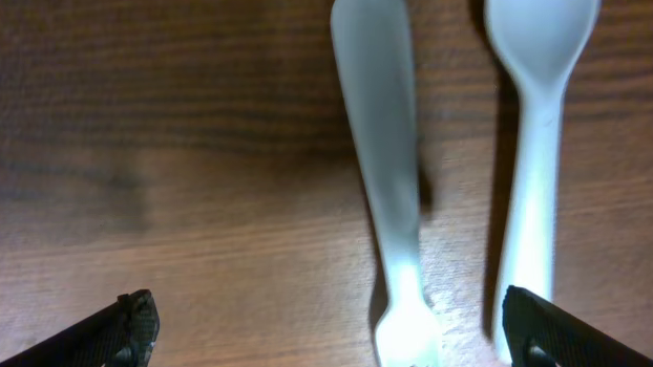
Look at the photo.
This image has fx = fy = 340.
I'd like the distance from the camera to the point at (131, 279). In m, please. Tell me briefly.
From the viewpoint of this photo, the point at (131, 279) is 0.122 m away.
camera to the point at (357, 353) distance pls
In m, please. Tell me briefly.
From where the picture was taken, the point at (357, 353) is about 0.136 m away.
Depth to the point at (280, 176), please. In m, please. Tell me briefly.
Along the camera's viewing axis, the point at (280, 176) is 0.115 m out.
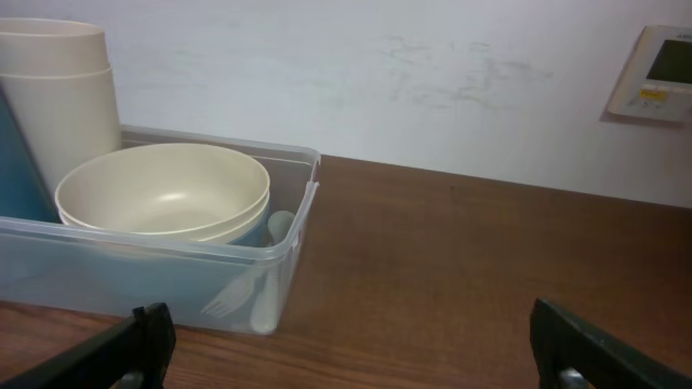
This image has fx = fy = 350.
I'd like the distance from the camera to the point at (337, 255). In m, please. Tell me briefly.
From the viewpoint of this photo, the point at (337, 255) is 0.391 m away.
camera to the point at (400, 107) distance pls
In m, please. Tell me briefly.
From where the picture was taken, the point at (400, 107) is about 0.587 m away.
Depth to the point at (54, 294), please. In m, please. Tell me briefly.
Along the camera's viewing axis, the point at (54, 294) is 0.278 m out.
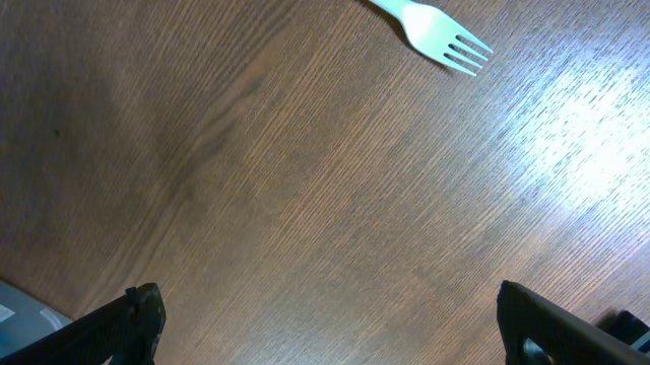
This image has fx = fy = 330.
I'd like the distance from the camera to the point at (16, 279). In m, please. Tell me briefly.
From the viewpoint of this photo, the point at (16, 279) is 0.279 m away.
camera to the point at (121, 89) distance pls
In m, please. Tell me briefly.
From where the picture was taken, the point at (121, 89) is about 0.230 m away.
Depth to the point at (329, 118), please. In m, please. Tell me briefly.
Along the camera's viewing axis, the point at (329, 118) is 0.226 m out.
